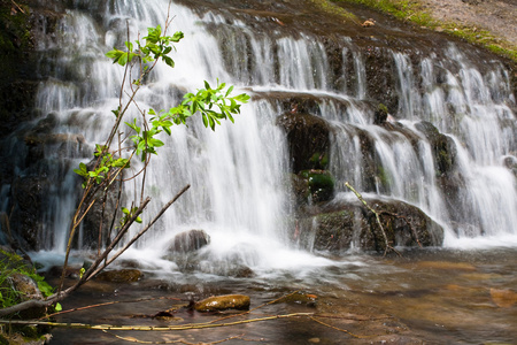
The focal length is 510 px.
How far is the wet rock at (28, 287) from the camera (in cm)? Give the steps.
Endpoints: (8, 278), (43, 297)
Physical span ≈ 25.4 cm
Apparent span = √((43 − 8)² + (297 − 278)²) = 40 px
Distance from the camera = focal length × physical span / apparent span = 510 × 25.4 / 40 = 323.9 cm
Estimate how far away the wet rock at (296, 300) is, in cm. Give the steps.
Endpoints: (282, 297), (317, 302)
Physical span ≈ 32.8 cm
Apparent span = √((317 − 282)² + (302 − 297)²) = 35 px
Distance from the camera = focal length × physical span / apparent span = 510 × 32.8 / 35 = 477.9 cm
